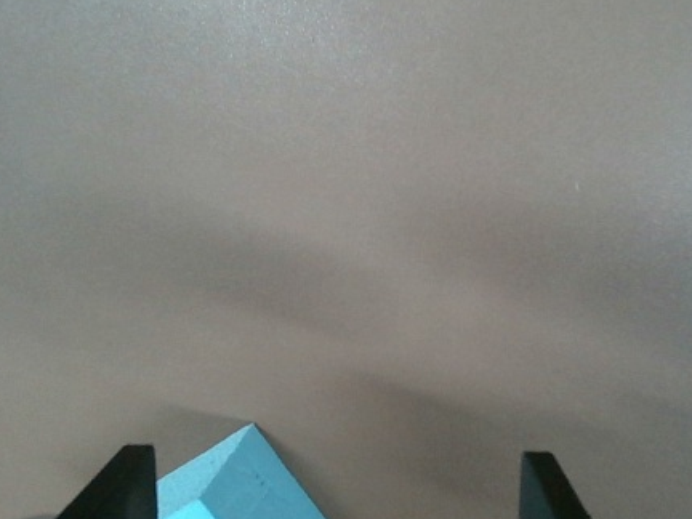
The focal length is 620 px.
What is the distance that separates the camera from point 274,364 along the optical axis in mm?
264

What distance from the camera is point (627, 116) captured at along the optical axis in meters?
0.222

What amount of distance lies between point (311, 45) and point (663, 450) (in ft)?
0.703

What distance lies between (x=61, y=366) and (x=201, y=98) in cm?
13.4

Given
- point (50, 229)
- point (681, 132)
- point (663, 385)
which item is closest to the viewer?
point (681, 132)

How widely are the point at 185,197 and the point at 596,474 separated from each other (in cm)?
20.5

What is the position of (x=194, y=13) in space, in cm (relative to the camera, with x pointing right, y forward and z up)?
(-5.7, 23.7, 9.4)

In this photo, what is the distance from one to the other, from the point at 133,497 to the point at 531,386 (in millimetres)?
164

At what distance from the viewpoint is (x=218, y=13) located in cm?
23.6

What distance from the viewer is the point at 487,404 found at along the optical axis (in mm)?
254

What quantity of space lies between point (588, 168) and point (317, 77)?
4.25 inches

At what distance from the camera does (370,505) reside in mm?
273

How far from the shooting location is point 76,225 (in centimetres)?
26.4

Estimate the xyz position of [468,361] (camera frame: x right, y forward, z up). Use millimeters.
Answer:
(50, 251, -41)

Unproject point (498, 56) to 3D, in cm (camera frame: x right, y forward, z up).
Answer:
(5.6, 22.4, 7.5)

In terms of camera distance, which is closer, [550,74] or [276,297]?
[550,74]

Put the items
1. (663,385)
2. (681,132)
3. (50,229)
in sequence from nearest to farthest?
(681,132)
(663,385)
(50,229)

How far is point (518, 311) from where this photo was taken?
244mm

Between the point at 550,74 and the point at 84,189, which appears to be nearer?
the point at 550,74

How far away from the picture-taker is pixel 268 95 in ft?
0.787

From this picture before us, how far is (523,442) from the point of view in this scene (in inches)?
10.06

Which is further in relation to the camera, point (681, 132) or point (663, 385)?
point (663, 385)

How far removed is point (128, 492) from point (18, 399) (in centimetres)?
17.9
